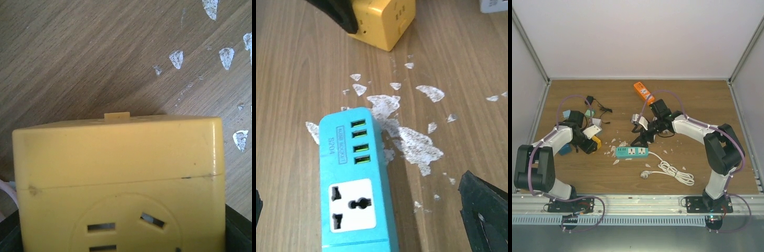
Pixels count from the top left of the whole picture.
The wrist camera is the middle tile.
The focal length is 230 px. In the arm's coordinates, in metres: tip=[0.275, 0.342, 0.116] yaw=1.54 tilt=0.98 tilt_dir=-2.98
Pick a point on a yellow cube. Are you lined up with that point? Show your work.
Yellow cube: pixel (382, 2)
Going straight down, the gripper lands at: (391, 209)
Gap right in the picture ≈ 0.011 m (as if seen from straight overhead; perspective puts the point's pixel left of the landing spot)
Gap up in the picture ≈ 0.168 m
Picture right, in the arm's axes = (cos(yaw), sin(yaw)) = (cos(1.54), sin(1.54)) = (0.031, 1.000)
Picture up, in the arm's axes = (-sin(yaw), cos(yaw)) = (-1.000, 0.031)
Move = gap right × picture right + gap up × picture up = 0.011 × (0.031, 1.000) + 0.168 × (-1.000, 0.031) = (-0.168, 0.016) m
Goal = tip + move = (0.275, 0.342) + (-0.168, 0.016) = (0.107, 0.358) m
Distance to move = √((-0.168)² + 0.016²) = 0.169 m
Lined up (within 0.02 m)? 0.169 ≥ 0.02, so no
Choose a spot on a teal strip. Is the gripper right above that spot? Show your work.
Teal strip: pixel (355, 175)
Going straight down, the gripper lands at: (391, 209)
Gap right in the picture ≈ -0.025 m
Gap up in the picture ≈ 0.023 m
Picture right, in the arm's axes = (cos(yaw), sin(yaw)) = (cos(1.54), sin(1.54)) = (0.031, 1.000)
Picture up, in the arm's axes = (-sin(yaw), cos(yaw)) = (-1.000, 0.031)
Move = gap right × picture right + gap up × picture up = -0.025 × (0.031, 1.000) + 0.023 × (-1.000, 0.031) = (-0.024, -0.024) m
Goal = tip + move = (0.275, 0.342) + (-0.024, -0.024) = (0.251, 0.318) m
Distance to move = √((-0.024)² + (-0.024)²) = 0.034 m
Lined up (within 0.02 m)? 0.034 ≥ 0.02, so no
